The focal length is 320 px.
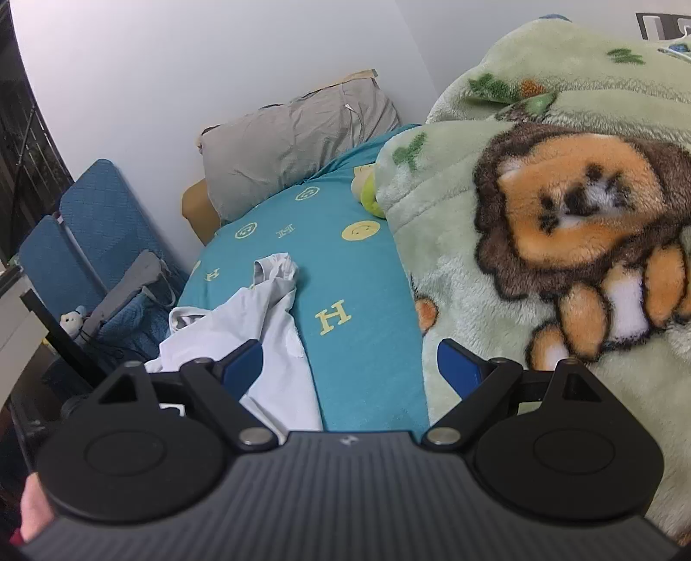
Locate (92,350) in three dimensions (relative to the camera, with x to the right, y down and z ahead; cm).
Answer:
(-88.7, 27.9, 81.0)

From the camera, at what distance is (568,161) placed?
149mm

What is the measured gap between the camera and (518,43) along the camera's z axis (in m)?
0.242

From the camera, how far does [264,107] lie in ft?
3.271

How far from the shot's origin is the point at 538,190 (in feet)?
0.553

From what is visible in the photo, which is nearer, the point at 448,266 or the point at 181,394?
the point at 181,394

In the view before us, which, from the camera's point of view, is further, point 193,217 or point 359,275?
point 193,217

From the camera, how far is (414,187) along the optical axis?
27.4 centimetres

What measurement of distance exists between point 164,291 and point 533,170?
3.558 feet

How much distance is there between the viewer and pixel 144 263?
1037mm

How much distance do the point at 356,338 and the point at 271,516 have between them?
0.313m

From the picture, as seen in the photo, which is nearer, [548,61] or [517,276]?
[517,276]

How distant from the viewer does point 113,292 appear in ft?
3.297

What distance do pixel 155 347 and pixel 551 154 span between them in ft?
3.714

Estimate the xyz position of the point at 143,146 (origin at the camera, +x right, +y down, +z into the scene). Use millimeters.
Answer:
(-818, -483, 1005)

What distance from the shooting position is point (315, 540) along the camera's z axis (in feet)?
0.107

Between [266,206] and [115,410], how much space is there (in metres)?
0.948

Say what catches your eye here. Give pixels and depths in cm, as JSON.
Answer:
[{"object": "teal bed sheet", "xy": [363, 345], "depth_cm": 33.3}]
